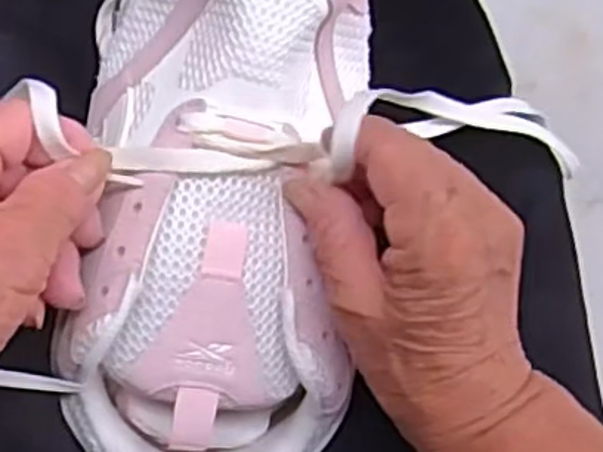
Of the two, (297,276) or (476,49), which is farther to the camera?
(476,49)

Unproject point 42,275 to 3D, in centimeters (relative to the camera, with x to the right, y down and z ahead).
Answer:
(-8.0, 1.5, 28.1)

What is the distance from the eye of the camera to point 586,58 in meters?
0.745

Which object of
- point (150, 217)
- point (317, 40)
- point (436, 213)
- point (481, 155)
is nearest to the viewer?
point (436, 213)

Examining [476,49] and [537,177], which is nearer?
[537,177]

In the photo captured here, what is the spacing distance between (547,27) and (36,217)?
56.6cm

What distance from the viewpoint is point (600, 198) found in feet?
2.428

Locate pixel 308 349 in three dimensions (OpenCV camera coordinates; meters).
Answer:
(0.002, 0.046, 0.337)

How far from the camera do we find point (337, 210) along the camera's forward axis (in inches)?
12.78

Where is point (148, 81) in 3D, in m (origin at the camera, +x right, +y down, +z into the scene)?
(-0.059, -0.056, 0.347)

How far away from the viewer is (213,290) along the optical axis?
0.330m

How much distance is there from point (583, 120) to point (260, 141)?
0.476 metres

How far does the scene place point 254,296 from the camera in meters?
0.335

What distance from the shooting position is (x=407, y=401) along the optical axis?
0.306 m

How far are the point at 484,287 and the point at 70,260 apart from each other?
143 mm

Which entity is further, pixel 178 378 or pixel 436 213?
pixel 178 378

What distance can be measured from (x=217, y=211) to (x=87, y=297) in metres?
0.055

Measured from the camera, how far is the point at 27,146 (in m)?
0.301

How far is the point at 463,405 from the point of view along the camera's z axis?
0.299 meters

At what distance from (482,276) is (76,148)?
0.477 ft

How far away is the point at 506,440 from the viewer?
29.6 centimetres

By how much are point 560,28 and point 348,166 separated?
1.628 ft

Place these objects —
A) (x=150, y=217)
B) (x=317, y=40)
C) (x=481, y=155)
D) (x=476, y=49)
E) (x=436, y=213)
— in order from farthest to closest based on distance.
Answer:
(x=476, y=49)
(x=481, y=155)
(x=317, y=40)
(x=150, y=217)
(x=436, y=213)
